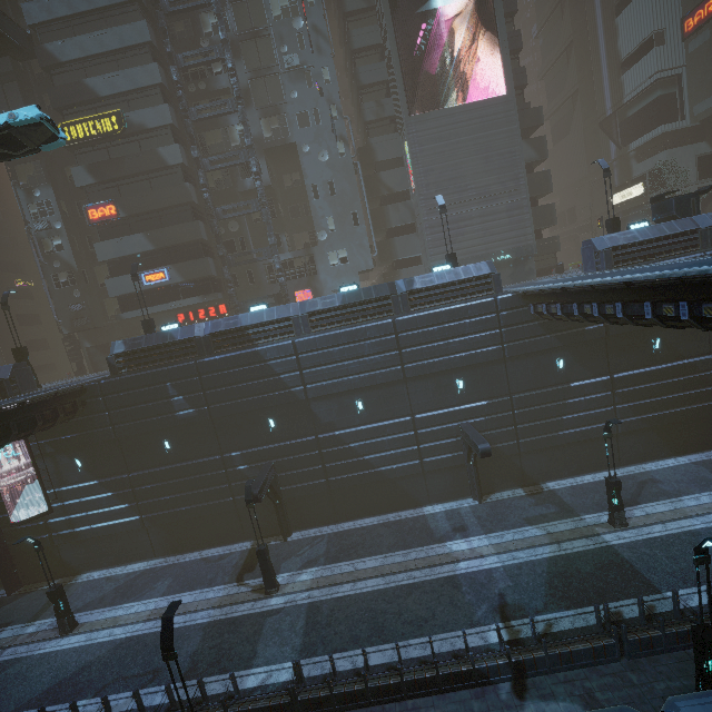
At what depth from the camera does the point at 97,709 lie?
13.9 m

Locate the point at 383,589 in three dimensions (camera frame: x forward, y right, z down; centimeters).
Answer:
(1667, 128, 1091)

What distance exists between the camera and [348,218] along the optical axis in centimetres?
3203

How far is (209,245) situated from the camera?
31.6 metres

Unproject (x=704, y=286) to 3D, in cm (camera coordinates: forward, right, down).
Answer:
(973, 953, -190)

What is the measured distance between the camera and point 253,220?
3356 cm

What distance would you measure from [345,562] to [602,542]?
12.5 m

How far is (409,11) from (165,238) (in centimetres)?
4114

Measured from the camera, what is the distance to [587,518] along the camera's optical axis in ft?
60.2

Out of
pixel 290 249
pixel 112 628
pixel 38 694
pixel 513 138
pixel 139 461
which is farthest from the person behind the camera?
pixel 290 249

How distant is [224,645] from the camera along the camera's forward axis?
50.8 feet

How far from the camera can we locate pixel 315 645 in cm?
1455

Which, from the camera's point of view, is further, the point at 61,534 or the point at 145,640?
the point at 61,534

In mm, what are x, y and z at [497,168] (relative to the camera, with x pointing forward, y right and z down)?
(30016, 11959, -15805)

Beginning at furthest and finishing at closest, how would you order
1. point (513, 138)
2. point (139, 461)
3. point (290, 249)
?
point (290, 249)
point (513, 138)
point (139, 461)

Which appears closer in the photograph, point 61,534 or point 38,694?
point 38,694

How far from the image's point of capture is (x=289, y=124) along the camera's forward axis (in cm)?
3095

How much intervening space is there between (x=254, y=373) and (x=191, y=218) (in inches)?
660

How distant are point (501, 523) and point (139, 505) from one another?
21657mm

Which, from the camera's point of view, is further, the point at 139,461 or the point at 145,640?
the point at 139,461

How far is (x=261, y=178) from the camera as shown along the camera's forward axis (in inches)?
1243

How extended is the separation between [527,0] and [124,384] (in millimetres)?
112208

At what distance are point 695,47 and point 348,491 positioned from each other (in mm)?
53525
